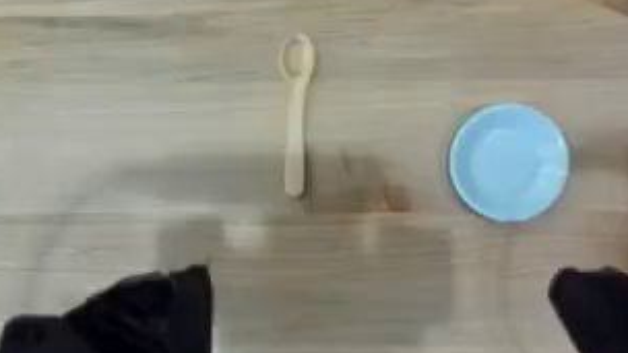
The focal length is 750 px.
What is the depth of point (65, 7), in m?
0.521
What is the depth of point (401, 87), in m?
0.516
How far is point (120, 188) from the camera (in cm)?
52.0
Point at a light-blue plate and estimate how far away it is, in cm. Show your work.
Pixel: (511, 164)
Edges: (449, 163), (569, 163)
Span in pixels = 569 − 449 = 120 px
Real span ≈ 8.0 cm
Distance = focal length × real span / span in pixels = 750 × 8.0 / 120 = 50.0 cm
